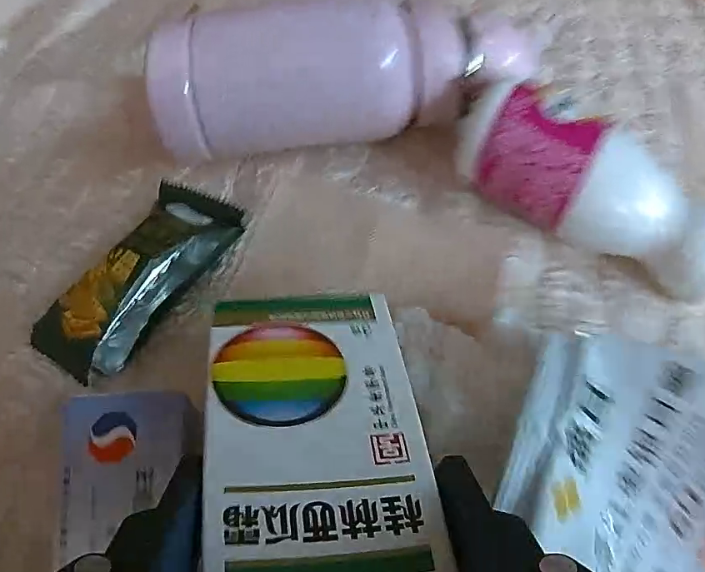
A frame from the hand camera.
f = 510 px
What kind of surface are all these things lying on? They are lying on a pale, beige-pink textured surface.
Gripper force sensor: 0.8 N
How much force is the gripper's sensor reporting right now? 0.8 N
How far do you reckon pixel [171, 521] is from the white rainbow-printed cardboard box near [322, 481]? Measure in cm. 3.2
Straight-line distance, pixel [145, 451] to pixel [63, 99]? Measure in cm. 27.2
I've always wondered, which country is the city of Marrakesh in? Morocco
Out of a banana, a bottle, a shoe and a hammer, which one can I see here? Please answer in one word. Bottle
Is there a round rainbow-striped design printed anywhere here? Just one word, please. Yes
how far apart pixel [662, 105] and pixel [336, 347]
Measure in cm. 24.9
